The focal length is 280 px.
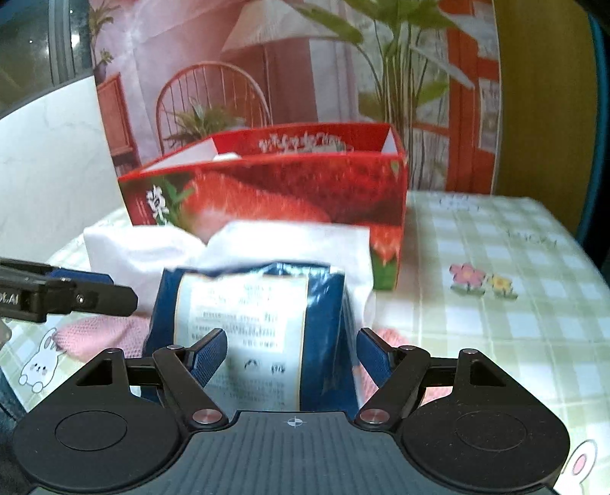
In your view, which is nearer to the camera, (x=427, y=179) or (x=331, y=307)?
(x=331, y=307)

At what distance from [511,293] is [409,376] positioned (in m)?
0.254

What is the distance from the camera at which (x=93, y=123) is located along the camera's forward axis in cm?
89.1

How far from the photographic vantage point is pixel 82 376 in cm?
6.3

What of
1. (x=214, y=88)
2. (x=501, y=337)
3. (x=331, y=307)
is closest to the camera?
(x=331, y=307)

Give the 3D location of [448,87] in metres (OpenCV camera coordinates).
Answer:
(0.305, -0.345, 0.412)

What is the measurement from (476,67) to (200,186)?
54.7 centimetres

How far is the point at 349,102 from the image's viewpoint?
0.524 m

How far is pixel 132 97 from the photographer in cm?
72.2

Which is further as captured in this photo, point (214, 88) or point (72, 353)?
point (214, 88)

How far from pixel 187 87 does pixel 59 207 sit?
2.627 feet

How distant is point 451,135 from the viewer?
0.465 m

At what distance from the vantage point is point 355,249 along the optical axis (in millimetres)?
212

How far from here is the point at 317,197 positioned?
0.752 feet

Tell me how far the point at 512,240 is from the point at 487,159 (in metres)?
0.251

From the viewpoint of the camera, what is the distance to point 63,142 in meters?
0.830

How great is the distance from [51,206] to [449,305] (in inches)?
54.03

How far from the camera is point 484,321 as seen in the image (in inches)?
8.34

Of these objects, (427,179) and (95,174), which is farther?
(95,174)

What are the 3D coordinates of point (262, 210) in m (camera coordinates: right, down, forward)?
(-0.026, -0.048, 0.252)

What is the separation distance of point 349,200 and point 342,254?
4.8 centimetres

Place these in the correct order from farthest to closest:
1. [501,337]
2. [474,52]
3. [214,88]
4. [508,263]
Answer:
1. [214,88]
2. [474,52]
3. [508,263]
4. [501,337]

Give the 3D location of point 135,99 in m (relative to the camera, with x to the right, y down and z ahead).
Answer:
(-0.521, -0.547, 0.725)
